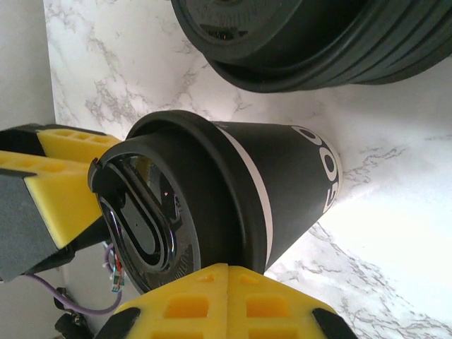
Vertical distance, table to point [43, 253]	14.9 centimeters
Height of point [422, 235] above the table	0.0 centimeters
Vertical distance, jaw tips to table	11.3 centimeters
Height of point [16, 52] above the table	3.7 centimeters
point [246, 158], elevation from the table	9.3 centimeters
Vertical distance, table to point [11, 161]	15.0 centimeters
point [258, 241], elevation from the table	10.2 centimeters
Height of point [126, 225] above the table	12.0 centimeters
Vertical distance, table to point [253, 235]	10.4 centimeters
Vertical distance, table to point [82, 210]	13.2 centimeters
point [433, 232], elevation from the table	0.0 centimeters
